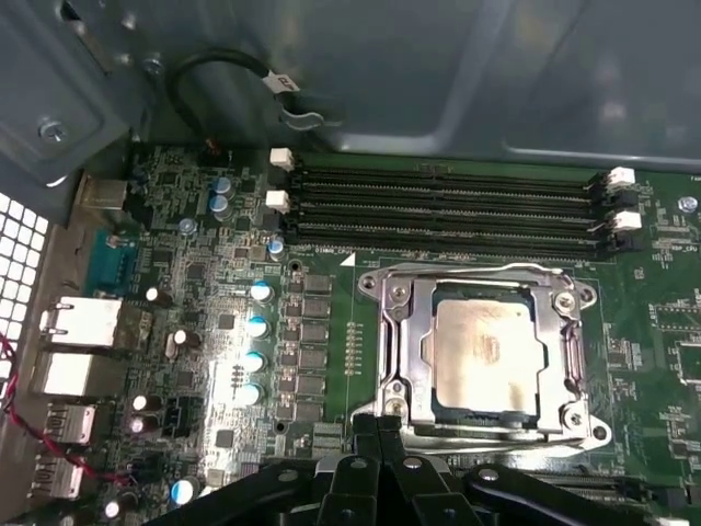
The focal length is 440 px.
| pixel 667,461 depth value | 16.9 cm |
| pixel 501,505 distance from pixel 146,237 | 17.0 cm |
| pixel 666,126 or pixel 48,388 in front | Pixel 48,388 |
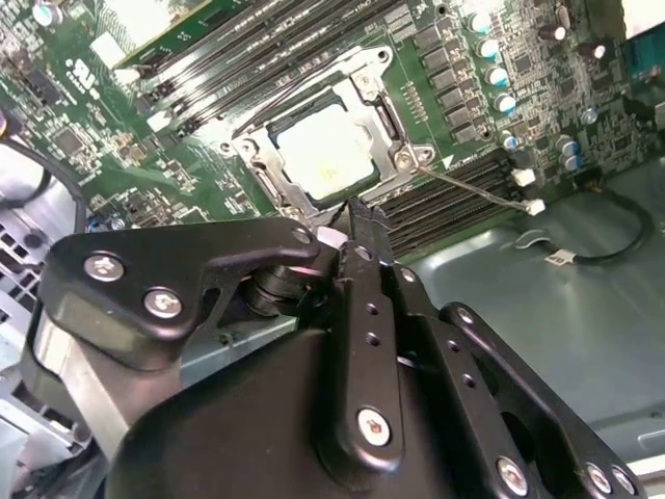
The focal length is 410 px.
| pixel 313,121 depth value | 20.7 cm |
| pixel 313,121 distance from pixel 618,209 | 16.3 cm |
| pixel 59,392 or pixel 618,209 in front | Pixel 59,392 |
